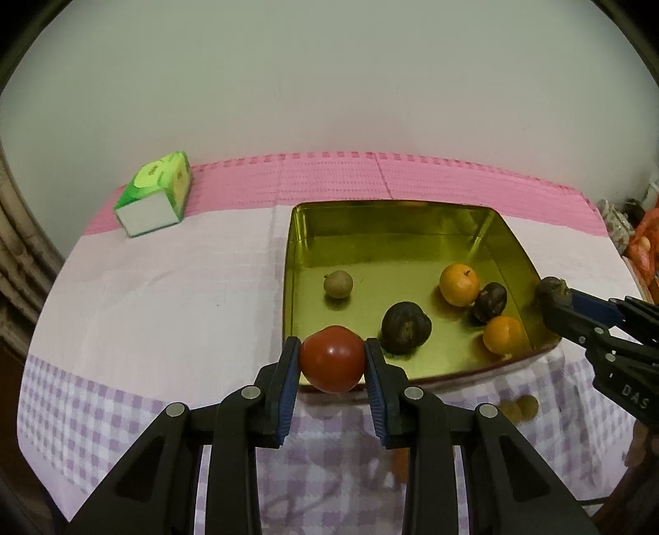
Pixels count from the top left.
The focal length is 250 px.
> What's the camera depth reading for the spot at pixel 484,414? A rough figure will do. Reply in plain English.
As far as I can tell, the spot at pixel 484,414 is 61 mm from the camera.
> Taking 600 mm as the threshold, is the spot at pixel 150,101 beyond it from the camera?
No
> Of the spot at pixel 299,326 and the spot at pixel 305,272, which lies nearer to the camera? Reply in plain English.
Out of the spot at pixel 299,326 and the spot at pixel 305,272, closest to the camera is the spot at pixel 299,326.
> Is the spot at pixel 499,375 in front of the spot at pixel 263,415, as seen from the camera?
No
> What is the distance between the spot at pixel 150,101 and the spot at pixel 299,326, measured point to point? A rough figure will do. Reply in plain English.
From the spot at pixel 150,101 to the spot at pixel 299,326 it is 478 mm.
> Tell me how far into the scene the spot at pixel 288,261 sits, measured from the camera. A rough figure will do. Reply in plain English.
In this image, the depth of the spot at pixel 288,261 is roughly 196 mm.
